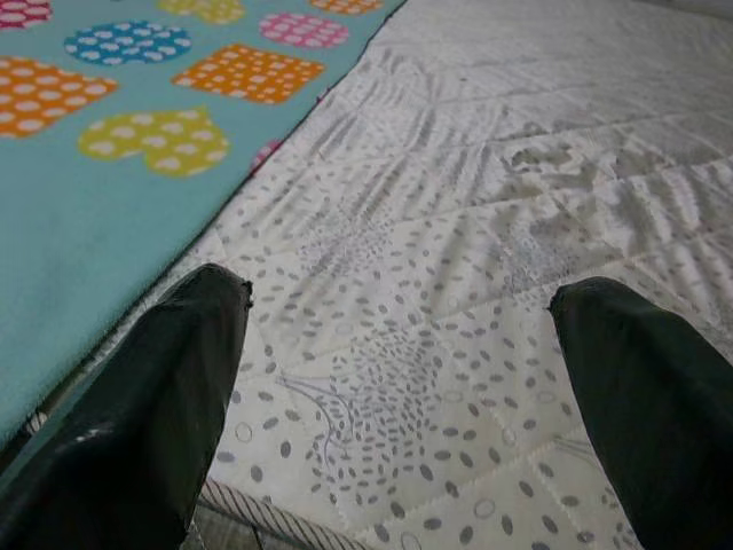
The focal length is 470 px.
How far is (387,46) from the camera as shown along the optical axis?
2.197 feet

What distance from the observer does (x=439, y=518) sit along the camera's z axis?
22.2 centimetres

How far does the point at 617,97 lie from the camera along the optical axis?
637 mm

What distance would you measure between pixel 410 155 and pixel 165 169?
0.734ft

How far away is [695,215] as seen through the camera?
44.5 centimetres

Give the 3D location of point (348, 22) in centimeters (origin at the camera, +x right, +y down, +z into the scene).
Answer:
(-2.8, -38.4, 71.7)

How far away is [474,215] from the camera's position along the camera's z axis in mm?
399

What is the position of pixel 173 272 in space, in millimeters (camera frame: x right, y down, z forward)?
(-129, 1, 312)

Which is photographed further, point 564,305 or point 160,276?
point 160,276

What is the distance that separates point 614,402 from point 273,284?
258 mm

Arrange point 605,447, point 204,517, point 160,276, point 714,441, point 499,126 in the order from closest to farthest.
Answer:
point 714,441
point 605,447
point 204,517
point 160,276
point 499,126

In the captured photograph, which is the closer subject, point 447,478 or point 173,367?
point 173,367

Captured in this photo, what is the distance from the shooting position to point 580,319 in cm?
9.0

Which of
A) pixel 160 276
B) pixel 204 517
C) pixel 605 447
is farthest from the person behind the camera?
pixel 160 276

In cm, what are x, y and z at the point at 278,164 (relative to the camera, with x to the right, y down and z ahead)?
(-7.9, -9.6, 41.8)

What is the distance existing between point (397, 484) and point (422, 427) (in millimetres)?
34

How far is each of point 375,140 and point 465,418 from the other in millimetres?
304

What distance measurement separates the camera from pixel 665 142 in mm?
554

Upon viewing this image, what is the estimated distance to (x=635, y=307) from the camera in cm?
7.8

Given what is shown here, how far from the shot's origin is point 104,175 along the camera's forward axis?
373mm

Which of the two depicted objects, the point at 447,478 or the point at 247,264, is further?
the point at 247,264

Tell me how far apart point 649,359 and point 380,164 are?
38.7 centimetres

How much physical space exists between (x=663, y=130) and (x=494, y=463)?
53.1cm
